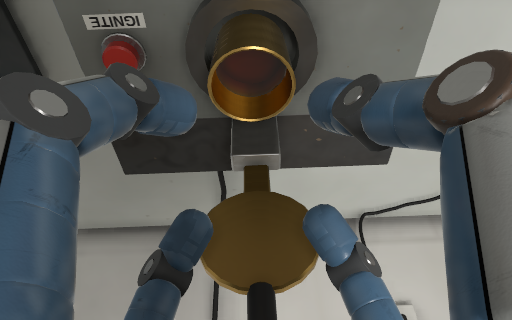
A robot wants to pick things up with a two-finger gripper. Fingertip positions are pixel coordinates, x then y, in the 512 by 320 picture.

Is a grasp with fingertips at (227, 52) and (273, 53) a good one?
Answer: No

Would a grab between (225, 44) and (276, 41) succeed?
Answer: No

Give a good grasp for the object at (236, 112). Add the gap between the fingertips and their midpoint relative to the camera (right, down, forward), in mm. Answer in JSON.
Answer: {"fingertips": [[198, 54], [302, 51]], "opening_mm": 81, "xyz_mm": [-4, -83, 275]}

